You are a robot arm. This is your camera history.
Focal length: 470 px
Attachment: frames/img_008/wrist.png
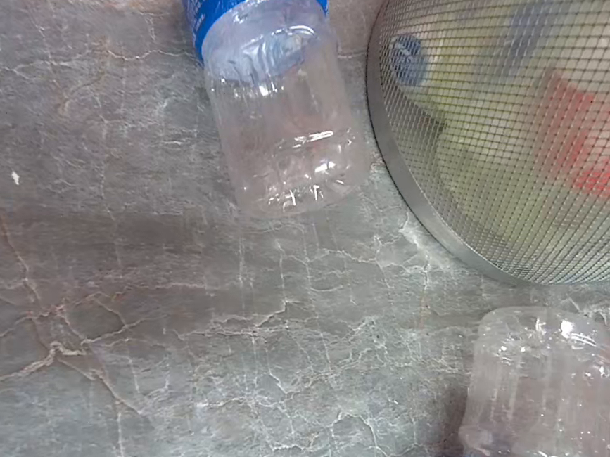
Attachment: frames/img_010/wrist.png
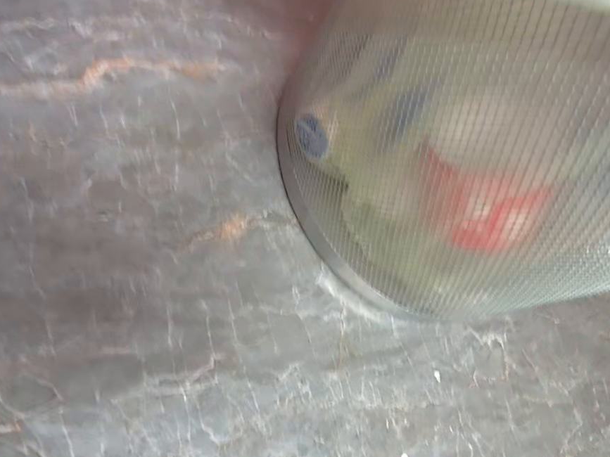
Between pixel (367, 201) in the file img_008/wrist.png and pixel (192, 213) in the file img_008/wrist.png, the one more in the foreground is pixel (192, 213) in the file img_008/wrist.png.
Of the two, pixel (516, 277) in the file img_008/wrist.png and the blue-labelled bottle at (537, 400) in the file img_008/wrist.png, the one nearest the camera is the blue-labelled bottle at (537, 400) in the file img_008/wrist.png.
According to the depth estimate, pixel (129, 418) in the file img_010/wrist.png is 8.6 inches from the camera.
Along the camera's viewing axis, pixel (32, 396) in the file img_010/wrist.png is 8.0 inches out.
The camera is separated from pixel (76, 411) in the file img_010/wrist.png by 8.2 inches.
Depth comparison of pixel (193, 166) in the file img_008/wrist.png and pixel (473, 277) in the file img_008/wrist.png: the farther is pixel (473, 277) in the file img_008/wrist.png.
